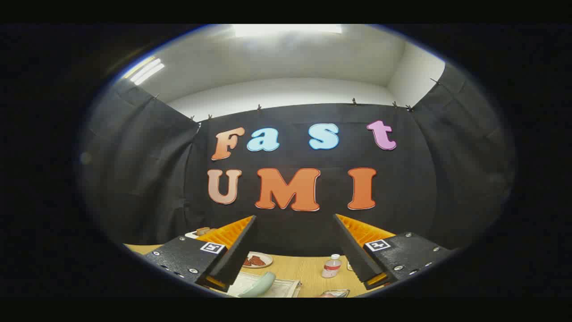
Query: The wooden table at [308, 268] is how far from the camera? Roughly is fine. Tell me briefly.
Result: 55 cm from the camera.
Query: does the surface at [303, 86] sit further than 90 cm away from the lens
(Y/N)
Result: Y
Query: Give me the difference in range between the small dish at [258, 260] and the small plastic bottle at [332, 266], the first being farther. Roughly is fine. Tell me briefly.
Result: Depth difference is 19 cm.
Query: Taking the surface at [275, 247] as the closer one, how much farther is the surface at [328, 61]? Roughly is fine. Tell me briefly.
Result: Roughly 56 cm.
Query: Identify the one closer to the camera: the surface at [262, 263] or the surface at [311, 59]. Tell me briefly.
Result: The closer one is the surface at [262, 263].
Query: I want to know how far the surface at [391, 212] is from the camera. Roughly is fine. Tell me briefly.
Result: Maybe 63 cm.
Query: the depth at the surface at [395, 185]? Roughly is fine. Tell me briefly.
Result: The surface at [395, 185] sits about 66 cm away.
